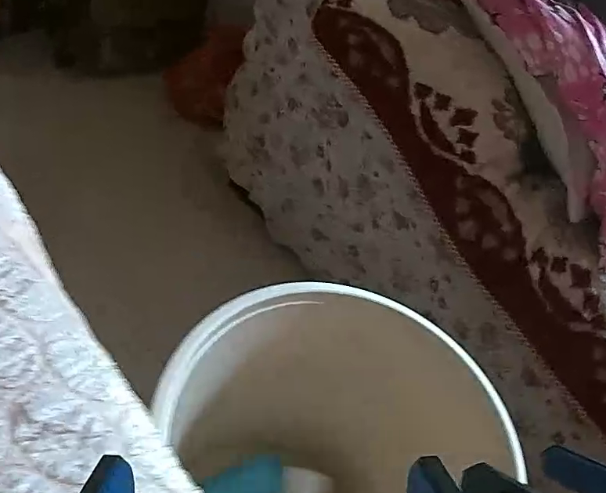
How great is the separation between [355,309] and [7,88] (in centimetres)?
117.3

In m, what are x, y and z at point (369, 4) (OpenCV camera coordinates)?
(0.093, -0.334, 0.596)

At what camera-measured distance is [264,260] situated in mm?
895

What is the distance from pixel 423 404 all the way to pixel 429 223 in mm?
288

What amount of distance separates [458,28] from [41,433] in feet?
2.183

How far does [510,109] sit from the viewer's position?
57.3cm

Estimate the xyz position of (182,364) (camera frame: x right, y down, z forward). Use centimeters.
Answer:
(-7.1, 6.8, 27.1)

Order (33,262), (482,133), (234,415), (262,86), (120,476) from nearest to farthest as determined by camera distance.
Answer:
(120,476)
(33,262)
(234,415)
(482,133)
(262,86)

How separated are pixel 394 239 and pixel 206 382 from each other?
0.411m

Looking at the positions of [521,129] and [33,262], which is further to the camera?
[521,129]

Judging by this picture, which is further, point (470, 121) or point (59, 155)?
point (59, 155)

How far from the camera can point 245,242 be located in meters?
0.913

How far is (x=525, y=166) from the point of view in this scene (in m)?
0.577

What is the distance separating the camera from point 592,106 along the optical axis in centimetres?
49.0

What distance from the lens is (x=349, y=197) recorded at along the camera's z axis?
2.391ft

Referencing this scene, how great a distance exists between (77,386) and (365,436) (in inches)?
13.44

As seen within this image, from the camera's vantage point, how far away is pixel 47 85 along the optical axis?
111.7cm

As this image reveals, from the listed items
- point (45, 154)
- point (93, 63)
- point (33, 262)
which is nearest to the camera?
point (33, 262)

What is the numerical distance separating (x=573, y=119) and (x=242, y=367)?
478 mm

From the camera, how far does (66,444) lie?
138 millimetres

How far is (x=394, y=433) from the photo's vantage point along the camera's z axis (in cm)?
41.1

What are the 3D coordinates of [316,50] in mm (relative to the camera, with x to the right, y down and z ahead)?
(24, -300, 690)

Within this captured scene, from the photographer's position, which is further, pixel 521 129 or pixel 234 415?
pixel 521 129
